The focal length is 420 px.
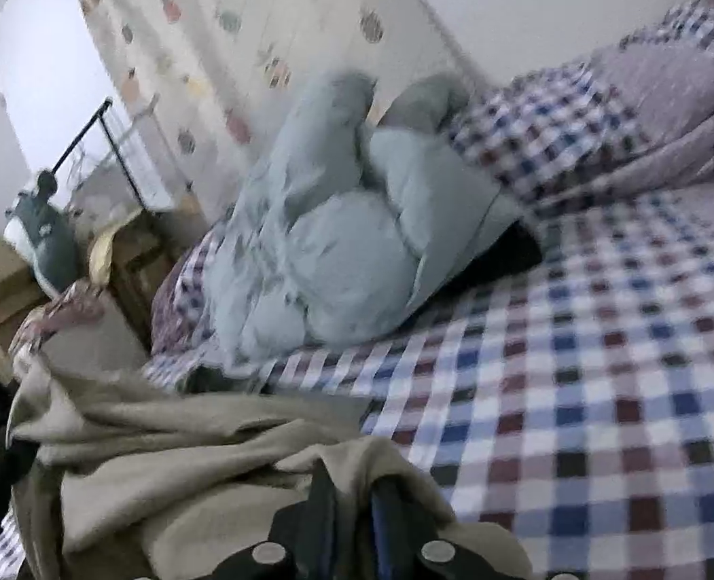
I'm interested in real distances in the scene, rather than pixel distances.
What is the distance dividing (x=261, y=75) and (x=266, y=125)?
182 mm

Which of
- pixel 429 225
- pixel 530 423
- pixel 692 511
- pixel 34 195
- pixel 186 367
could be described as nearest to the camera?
pixel 692 511

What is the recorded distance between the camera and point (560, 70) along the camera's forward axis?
70.7 cm

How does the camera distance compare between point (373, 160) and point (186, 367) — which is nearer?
point (373, 160)

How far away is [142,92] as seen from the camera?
1382 mm

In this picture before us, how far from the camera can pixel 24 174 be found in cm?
177.5

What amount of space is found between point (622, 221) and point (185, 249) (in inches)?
58.56

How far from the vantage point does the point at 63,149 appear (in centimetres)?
163.5

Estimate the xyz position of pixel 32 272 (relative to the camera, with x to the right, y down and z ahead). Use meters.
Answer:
(-1.320, -0.137, 1.343)

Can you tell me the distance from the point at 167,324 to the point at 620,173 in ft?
3.446

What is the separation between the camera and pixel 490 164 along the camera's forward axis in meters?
0.675

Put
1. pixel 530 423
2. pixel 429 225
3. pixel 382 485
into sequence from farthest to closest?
pixel 429 225
pixel 530 423
pixel 382 485

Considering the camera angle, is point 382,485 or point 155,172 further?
point 155,172

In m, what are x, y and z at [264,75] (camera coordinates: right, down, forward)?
(-0.293, -0.721, 1.229)

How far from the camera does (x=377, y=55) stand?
1092 millimetres

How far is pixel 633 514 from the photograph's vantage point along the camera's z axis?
181 mm

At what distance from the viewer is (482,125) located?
2.264 feet

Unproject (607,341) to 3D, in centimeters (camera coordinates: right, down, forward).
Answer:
(23.0, 3.8, 33.4)

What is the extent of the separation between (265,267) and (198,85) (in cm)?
101.1

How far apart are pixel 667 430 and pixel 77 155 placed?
197.7 cm

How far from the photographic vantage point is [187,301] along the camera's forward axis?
967 millimetres

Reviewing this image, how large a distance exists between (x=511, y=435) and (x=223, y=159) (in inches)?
55.45

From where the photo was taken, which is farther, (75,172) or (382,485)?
(75,172)
